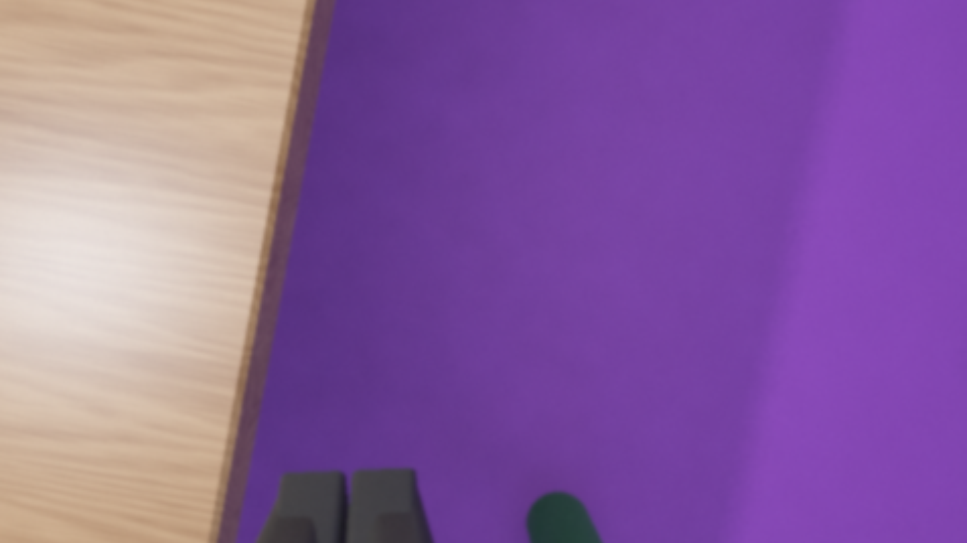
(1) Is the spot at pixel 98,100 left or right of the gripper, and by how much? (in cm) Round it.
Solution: 8 cm left
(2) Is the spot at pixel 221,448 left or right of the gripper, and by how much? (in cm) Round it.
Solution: 4 cm left
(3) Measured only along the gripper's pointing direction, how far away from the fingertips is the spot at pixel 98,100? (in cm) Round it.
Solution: 15 cm
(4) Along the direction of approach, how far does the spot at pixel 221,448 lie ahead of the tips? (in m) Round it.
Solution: 0.10 m
